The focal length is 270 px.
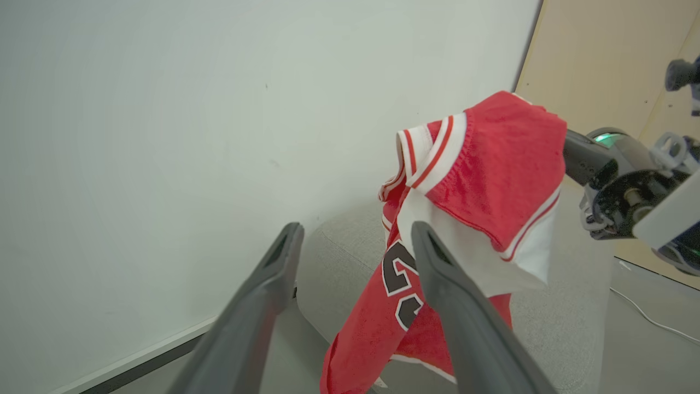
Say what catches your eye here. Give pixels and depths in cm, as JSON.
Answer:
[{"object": "jersey", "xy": [491, 174], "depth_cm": 16.8}]

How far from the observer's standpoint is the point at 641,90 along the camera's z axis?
38.34 inches

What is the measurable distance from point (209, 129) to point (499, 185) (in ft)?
1.646

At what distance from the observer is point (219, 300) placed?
0.651 m

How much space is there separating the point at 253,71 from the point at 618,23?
4.500 feet

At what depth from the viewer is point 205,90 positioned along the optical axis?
46.6 centimetres

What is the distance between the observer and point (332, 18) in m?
0.581

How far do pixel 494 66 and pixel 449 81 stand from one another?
40.5 cm

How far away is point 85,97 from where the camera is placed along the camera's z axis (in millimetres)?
361

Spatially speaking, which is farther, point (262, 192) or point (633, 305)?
point (633, 305)

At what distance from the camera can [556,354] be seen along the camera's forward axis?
366mm

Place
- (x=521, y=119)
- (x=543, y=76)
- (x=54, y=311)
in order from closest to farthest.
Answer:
(x=521, y=119)
(x=54, y=311)
(x=543, y=76)

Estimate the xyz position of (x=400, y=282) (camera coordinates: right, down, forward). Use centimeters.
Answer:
(3.5, 5.1, 18.4)

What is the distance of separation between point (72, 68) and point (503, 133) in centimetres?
52.8

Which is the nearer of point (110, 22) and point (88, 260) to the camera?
point (110, 22)

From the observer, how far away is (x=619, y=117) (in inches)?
41.30

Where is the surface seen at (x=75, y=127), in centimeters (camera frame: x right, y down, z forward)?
(-39.5, -11.6, 36.5)

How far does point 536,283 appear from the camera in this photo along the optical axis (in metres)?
0.182
